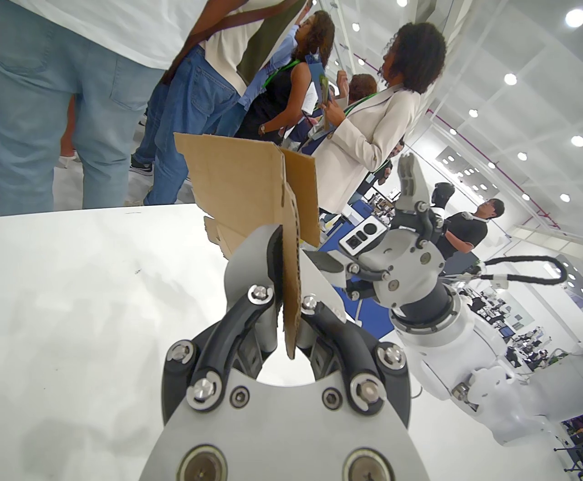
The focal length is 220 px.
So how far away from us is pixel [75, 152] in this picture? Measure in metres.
1.297 m
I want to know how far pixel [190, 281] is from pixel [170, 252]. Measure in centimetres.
7.3 cm
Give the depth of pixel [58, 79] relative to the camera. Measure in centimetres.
42.7 cm
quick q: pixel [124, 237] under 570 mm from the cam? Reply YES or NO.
YES
